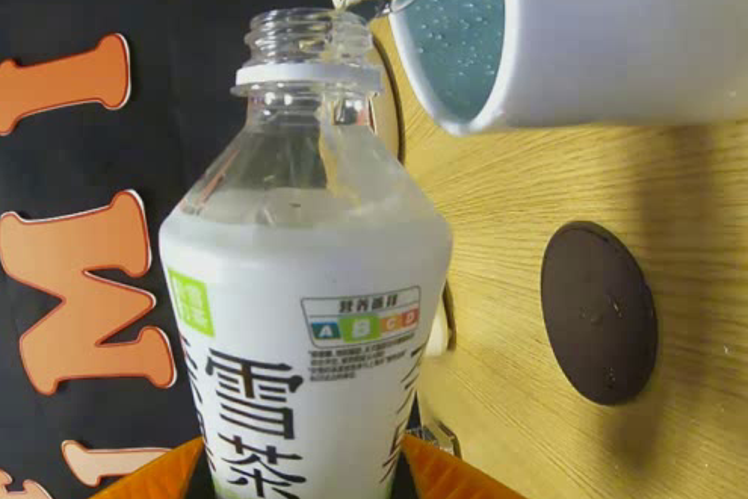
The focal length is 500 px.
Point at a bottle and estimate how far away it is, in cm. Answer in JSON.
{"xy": [304, 331], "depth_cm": 8.0}
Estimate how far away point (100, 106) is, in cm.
79.5
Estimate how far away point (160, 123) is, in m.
0.791
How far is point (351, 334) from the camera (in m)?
0.082
